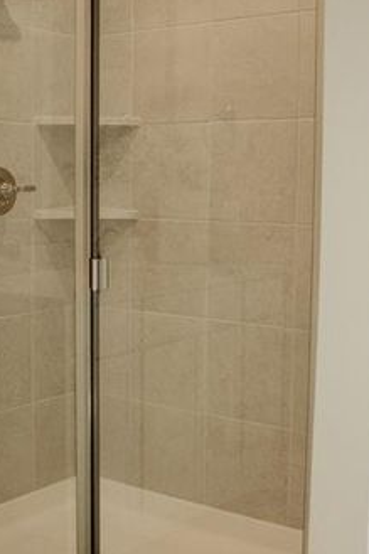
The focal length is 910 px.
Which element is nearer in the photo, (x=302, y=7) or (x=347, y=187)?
(x=347, y=187)

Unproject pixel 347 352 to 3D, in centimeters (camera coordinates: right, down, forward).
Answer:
(31, 15, 176)

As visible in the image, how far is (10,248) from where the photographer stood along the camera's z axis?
267 centimetres

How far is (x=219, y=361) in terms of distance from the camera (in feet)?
8.64

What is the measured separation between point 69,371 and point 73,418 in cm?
13

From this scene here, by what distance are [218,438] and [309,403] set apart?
0.59 metres

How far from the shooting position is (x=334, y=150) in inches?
68.4

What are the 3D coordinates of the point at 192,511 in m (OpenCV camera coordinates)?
(0.02, 0.69, 2.67)

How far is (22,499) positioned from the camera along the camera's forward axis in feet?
9.05

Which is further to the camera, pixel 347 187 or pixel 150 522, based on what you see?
pixel 150 522

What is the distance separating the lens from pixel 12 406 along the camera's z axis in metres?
2.75

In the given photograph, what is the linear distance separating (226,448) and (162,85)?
41.8 inches

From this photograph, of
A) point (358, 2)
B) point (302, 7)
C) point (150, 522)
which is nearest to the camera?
point (358, 2)

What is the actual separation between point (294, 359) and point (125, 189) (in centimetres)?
65

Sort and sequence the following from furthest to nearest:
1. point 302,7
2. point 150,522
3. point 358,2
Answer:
point 150,522
point 302,7
point 358,2

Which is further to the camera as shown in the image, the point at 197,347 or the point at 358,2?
the point at 197,347

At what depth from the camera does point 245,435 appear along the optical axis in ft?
8.60

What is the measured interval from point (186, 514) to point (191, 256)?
762mm

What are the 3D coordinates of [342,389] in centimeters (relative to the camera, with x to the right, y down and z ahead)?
(31, 22, 177)

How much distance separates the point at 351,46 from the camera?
170 centimetres

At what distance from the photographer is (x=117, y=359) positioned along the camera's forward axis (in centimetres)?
251

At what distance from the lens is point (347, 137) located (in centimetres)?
172

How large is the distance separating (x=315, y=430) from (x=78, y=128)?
1050mm
